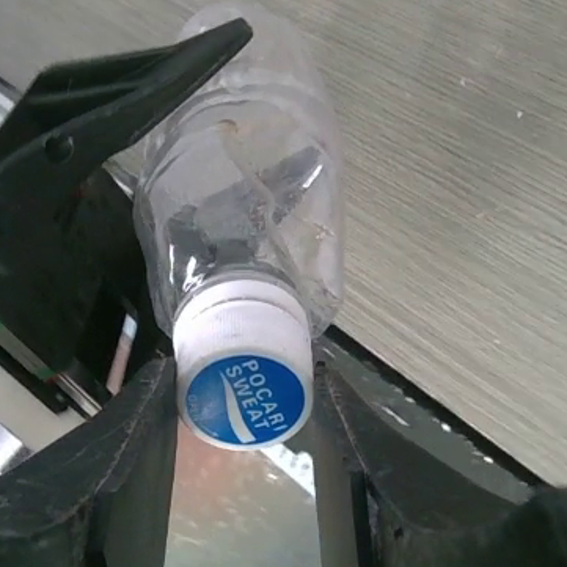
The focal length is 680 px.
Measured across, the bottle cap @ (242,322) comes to 1.1 inches.
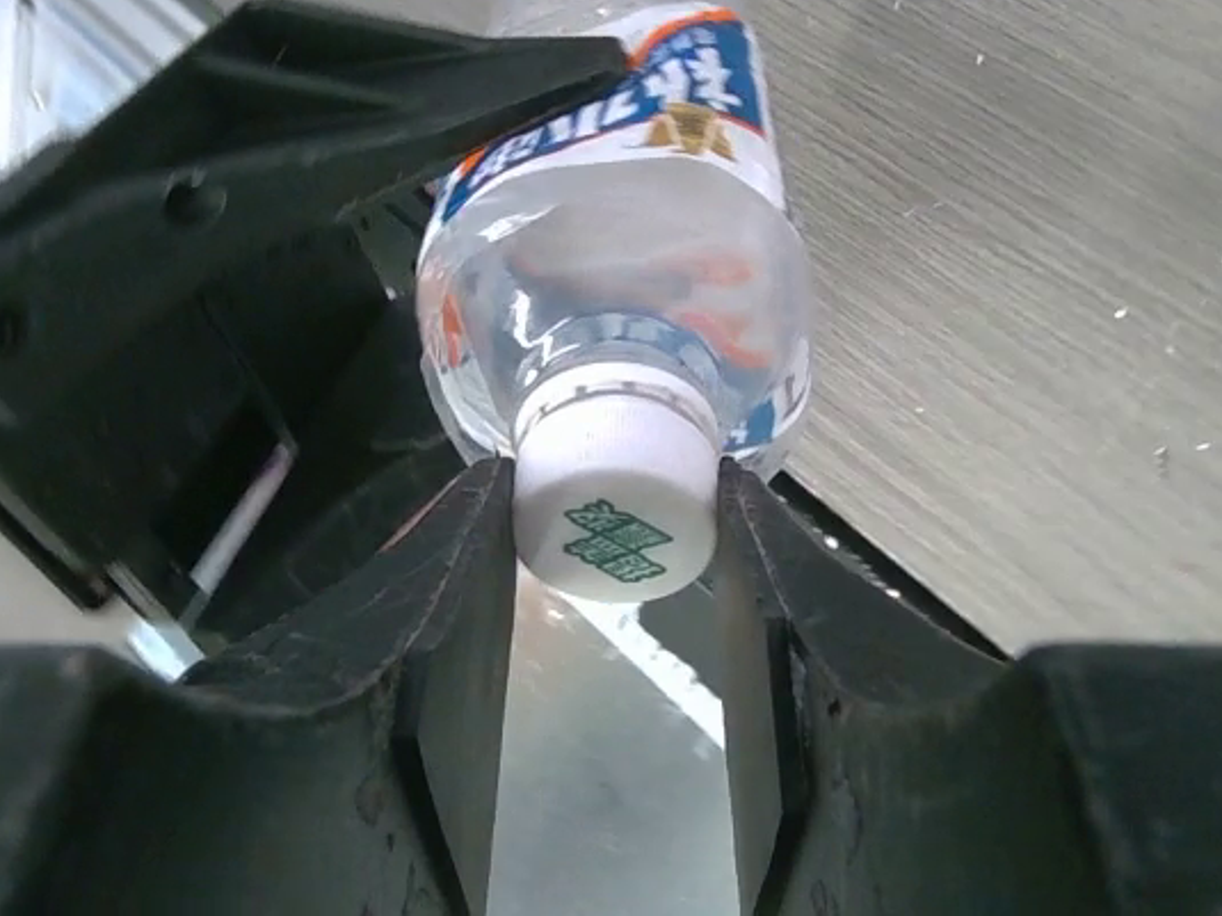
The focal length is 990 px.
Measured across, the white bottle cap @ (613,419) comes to 1.1 inches.
